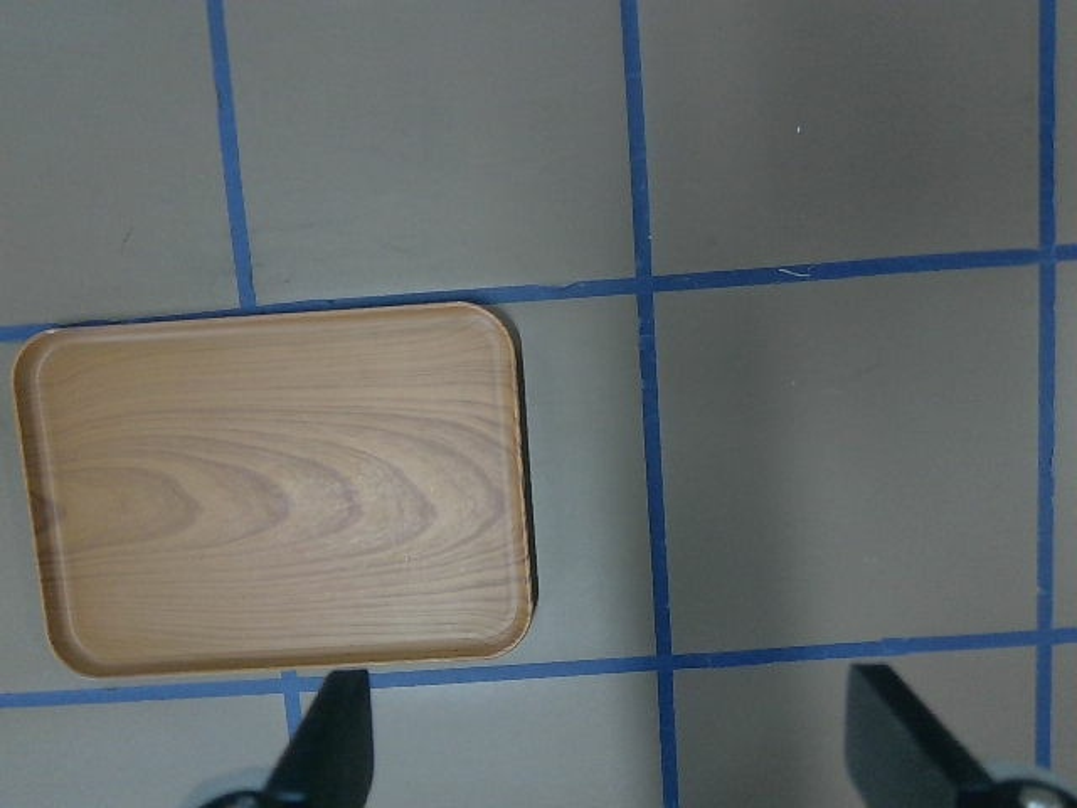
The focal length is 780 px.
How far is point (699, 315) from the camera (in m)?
0.478
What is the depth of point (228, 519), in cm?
49.6
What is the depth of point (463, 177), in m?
0.471
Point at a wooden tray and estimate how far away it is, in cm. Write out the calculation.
Pixel: (275, 489)
Opposite edges: (31, 506), (522, 477)
Size in the image = √((522 - 31)² + (506 - 477)²) = 492 px
Real size ≈ 31.1 cm
Distance = focal length × real size / size in the image = 780 × 31.1 / 492 = 49.3 cm
